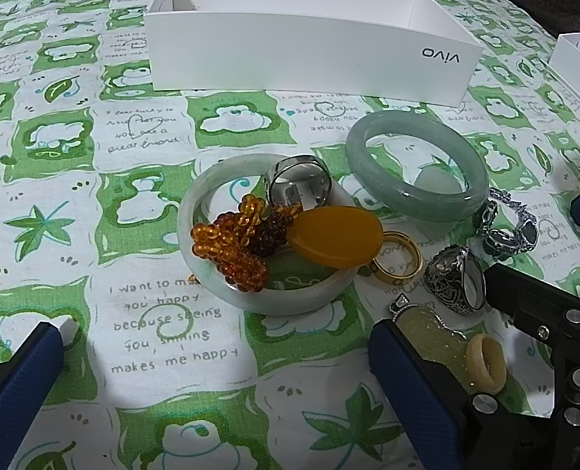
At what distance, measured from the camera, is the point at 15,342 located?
94 millimetres

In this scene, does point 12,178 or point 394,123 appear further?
point 394,123

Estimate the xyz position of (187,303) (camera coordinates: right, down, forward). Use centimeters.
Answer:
(-3.2, 2.2, 11.5)

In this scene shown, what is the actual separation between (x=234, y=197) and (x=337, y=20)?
0.336 feet

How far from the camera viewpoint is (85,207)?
129 millimetres

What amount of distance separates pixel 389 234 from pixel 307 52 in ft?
0.326

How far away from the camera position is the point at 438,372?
0.086m

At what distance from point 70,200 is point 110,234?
26 mm

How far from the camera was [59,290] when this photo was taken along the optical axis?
0.354 feet

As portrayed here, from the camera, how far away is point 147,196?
0.448ft

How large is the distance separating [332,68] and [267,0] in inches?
3.70

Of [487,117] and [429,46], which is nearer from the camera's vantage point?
[429,46]

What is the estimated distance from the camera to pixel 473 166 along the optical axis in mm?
167

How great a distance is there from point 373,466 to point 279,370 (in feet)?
0.138

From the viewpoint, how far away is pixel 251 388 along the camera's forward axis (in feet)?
0.336

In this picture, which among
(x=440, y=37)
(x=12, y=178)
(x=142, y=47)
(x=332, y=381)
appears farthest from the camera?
(x=142, y=47)

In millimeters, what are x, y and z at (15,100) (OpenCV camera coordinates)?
(-149, -76, 155)

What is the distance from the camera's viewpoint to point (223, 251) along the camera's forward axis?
10.0 cm

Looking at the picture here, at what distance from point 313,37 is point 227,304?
133 millimetres

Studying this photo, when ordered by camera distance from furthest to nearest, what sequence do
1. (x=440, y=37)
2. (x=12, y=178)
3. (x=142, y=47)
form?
(x=142, y=47) → (x=440, y=37) → (x=12, y=178)

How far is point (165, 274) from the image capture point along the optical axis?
120 mm

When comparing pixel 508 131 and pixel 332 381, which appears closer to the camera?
pixel 332 381

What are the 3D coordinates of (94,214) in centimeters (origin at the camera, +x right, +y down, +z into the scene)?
(-7.4, -0.8, 12.7)
